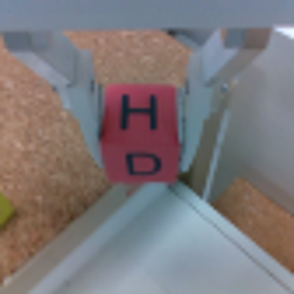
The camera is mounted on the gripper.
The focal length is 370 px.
1. Suppose a coordinate system puts the yellow-green block @ <5, 208> at a lower x than the pink block @ <141, 138>. Toward which image side, right or left, does x increase?
right
2. Should a gripper that must stay clear of the pink block @ <141, 138> avoid moving right from the yellow-green block @ <5, 208>, as seen by the camera?
yes
3. To crop the yellow-green block @ <5, 208> out of the photo while keeping the pink block @ <141, 138>, which edge should you trim from: bottom or top?
bottom
